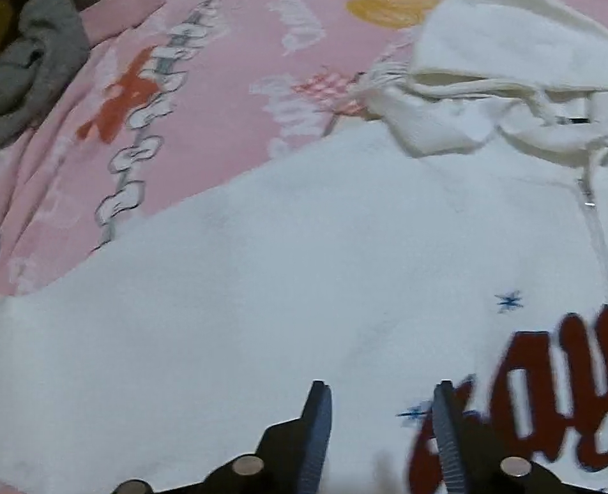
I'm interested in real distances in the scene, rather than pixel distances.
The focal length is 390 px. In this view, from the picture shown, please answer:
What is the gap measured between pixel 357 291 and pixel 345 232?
46mm

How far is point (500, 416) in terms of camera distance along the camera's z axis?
0.195 metres

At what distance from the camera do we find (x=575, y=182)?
0.253 meters

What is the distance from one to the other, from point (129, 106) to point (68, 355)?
31.1 cm

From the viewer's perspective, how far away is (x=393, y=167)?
0.299 metres

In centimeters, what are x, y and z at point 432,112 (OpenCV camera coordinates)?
(10.4, -11.8, 31.4)

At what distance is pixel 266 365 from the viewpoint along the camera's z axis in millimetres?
248

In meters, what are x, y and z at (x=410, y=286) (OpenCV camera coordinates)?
(0.069, 0.025, 0.250)

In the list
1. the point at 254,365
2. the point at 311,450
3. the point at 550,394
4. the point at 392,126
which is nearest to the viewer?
the point at 311,450

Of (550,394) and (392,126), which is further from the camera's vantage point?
(392,126)

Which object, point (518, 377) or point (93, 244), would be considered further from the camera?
point (93, 244)

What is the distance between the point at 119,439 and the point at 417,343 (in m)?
0.226

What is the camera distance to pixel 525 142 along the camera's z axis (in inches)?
11.13

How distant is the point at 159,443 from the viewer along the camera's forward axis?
0.235 meters

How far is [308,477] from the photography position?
0.258 feet

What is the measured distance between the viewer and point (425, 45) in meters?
0.353

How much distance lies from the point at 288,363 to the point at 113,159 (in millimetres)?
324

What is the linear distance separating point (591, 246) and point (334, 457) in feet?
0.744

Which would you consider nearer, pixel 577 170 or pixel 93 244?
pixel 577 170

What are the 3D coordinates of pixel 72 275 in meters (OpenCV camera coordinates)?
(-0.232, 0.020, 0.344)

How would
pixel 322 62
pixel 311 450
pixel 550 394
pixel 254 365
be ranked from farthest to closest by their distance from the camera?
pixel 322 62
pixel 254 365
pixel 550 394
pixel 311 450

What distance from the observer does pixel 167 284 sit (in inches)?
11.97

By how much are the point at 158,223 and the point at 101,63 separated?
423mm
